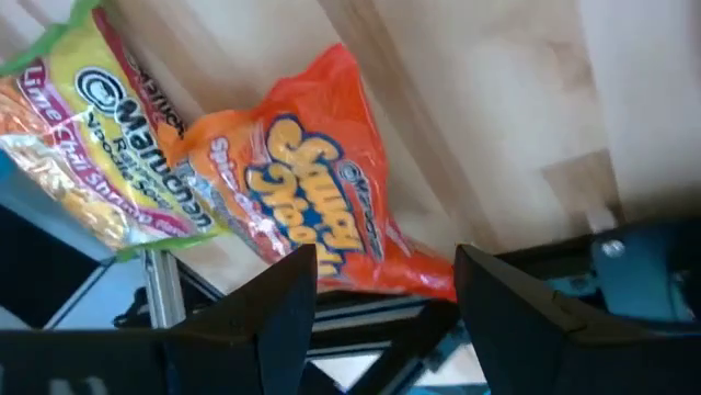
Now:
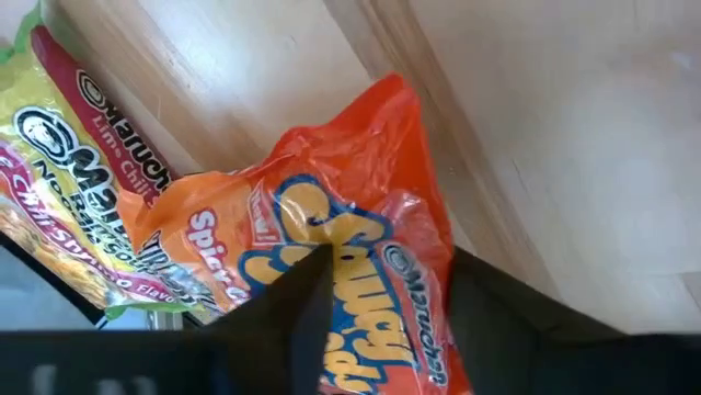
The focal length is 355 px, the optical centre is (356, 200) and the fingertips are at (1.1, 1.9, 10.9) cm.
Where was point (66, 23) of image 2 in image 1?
[111, 4]
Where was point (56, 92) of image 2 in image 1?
[111, 56]
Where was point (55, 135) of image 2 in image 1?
[109, 89]
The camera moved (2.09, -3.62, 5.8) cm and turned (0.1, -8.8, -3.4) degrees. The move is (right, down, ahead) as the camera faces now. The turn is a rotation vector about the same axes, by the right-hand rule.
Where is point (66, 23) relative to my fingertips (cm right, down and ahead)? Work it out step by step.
Same point in image 1: (111, 4)
Lens distortion: small
Corrected for the turn = (111, 4) rotated by (-0.1, 8.8, 3.4) degrees = (195, 10)
Parallax in x = 195 - 66 = 129 px
Pixels from centre = 195 - 356 = -161 px
Depth = (focal length * move right - pixels from centre * move ahead) / parallax = (355 * 2.09 - (-161) * 5.8) / 129 = (741.95 - (-933.8)) / 129 = 1675.75 / 129 = 13.0 cm
Right of the camera: about -10.8 cm
Down from the camera: about -6.6 cm
Offset = (right, down, depth) - fingertips = (-10.8, -6.6, 13.0) - (1.1, 1.9, 10.9) = (-11.9, -8.5, 2.1) cm
Is that point where the fingertips would close? no
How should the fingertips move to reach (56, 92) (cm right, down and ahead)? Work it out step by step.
Same point in image 1: (111, 56)
Lens distortion: small
Corrected for the turn = (111, 56) rotated by (-0.1, 8.8, 3.4) degrees = (192, 57)
Parallax in x = 192 - 56 = 136 px
Pixels from centre = 192 - 356 = -164 px
Depth = (focal length * move right - pixels from centre * move ahead) / parallax = (355 * 2.09 - (-164) * 5.8) / 136 = (741.95 - (-951.2)) / 136 = 1693.15 / 136 = 12.4 cm
Right of the camera: about -10.7 cm
Down from the camera: about -3.8 cm
Offset = (right, down, depth) - fingertips = (-10.7, -3.8, 12.4) - (1.1, 1.9, 10.9) = (-11.8, -5.7, 1.5) cm
Is that point where the fingertips would close? no
